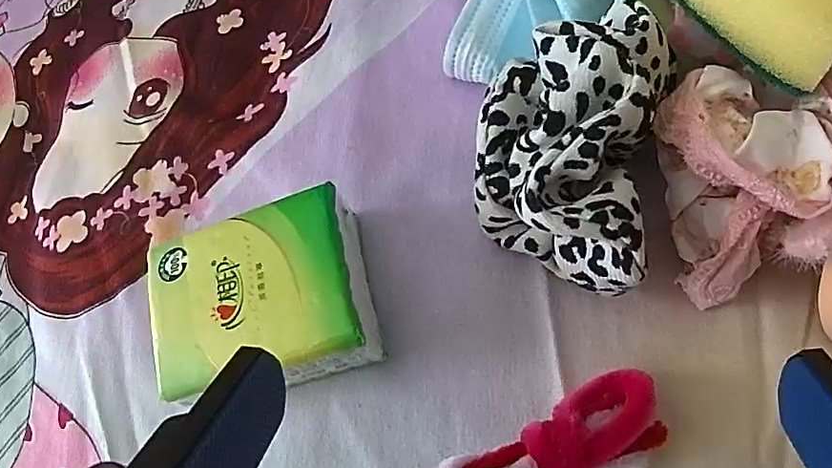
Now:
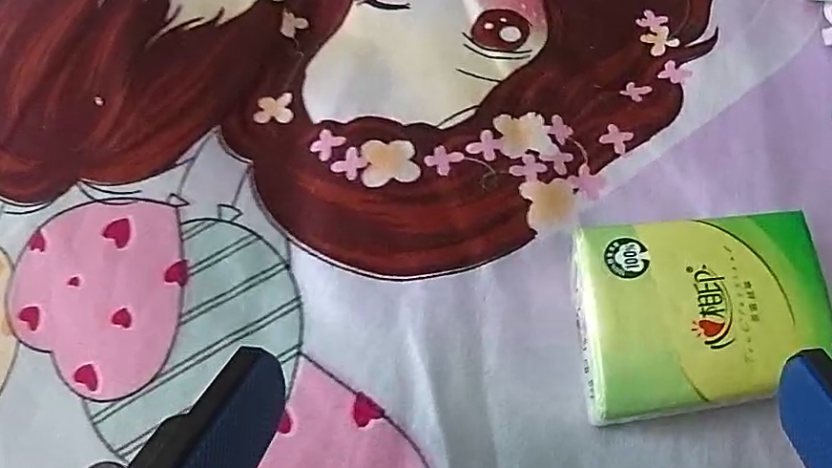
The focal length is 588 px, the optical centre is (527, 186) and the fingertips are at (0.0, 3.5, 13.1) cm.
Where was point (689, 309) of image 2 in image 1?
[210, 298]
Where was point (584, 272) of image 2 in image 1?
[151, 284]
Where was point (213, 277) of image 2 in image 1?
out of view
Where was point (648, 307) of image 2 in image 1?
[182, 302]
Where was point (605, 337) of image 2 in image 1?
[158, 335]
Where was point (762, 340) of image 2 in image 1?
[268, 316]
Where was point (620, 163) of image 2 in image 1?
[223, 182]
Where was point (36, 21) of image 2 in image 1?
out of view
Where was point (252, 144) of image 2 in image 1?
[6, 241]
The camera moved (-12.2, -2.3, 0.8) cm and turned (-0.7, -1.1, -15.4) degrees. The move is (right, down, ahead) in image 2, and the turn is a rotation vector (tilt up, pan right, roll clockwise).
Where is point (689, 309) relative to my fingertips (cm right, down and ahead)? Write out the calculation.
Same point in image 1: (210, 298)
Lens distortion: too large to triangulate
Estimated depth ~ 13.0 cm
Right of the camera = (x - centre x) * depth / focal length = (689 - 527) * 13.0 / 588 = 3.6 cm
Down from the camera = (y - centre y) * depth / focal length = (309 - 186) * 13.0 / 588 = 2.7 cm
Offset = (right, down, depth) - fingertips = (3.6, 2.7, 13.0) - (0.0, 3.5, 13.1) = (3.6, -0.8, -0.1) cm
Is that point where the fingertips would close? maybe
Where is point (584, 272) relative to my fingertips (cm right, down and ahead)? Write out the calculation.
Same point in image 1: (151, 284)
Lens distortion: too large to triangulate
Estimated depth ~ 13.6 cm
Right of the camera = (x - centre x) * depth / focal length = (584 - 527) * 13.6 / 588 = 1.3 cm
Down from the camera = (y - centre y) * depth / focal length = (272 - 186) * 13.6 / 588 = 2.0 cm
Offset = (right, down, depth) - fingertips = (1.3, 2.0, 13.6) - (0.0, 3.5, 13.1) = (1.3, -1.5, 0.5) cm
Is that point where the fingertips would close? maybe
